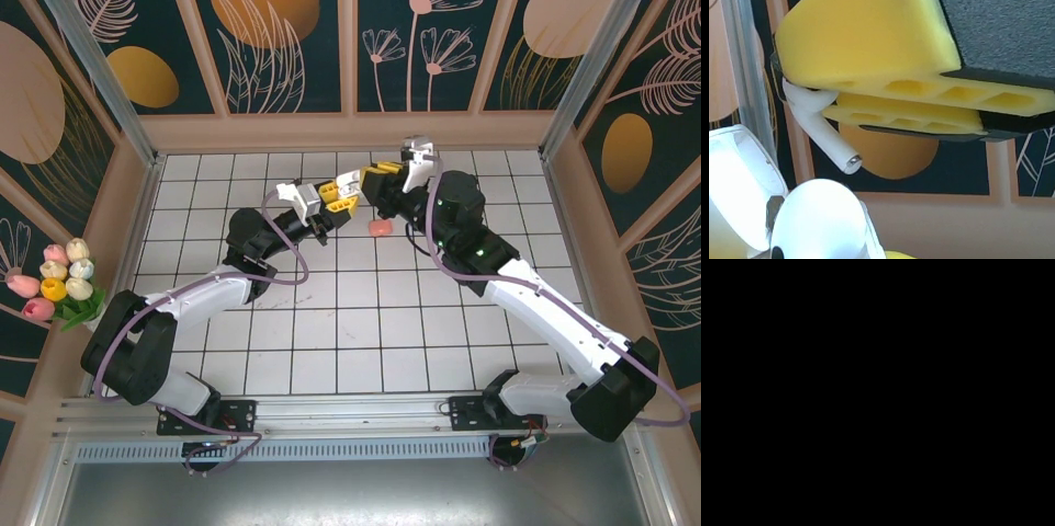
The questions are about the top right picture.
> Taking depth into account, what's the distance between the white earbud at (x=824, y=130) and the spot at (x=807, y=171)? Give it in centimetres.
roughly 72.2 cm
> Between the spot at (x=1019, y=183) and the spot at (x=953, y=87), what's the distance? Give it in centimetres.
roughly 64.2 cm
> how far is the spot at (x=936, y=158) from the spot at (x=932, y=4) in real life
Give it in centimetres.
roughly 65.7 cm
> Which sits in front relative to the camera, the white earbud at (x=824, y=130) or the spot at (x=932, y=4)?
the spot at (x=932, y=4)
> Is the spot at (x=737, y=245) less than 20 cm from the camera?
yes
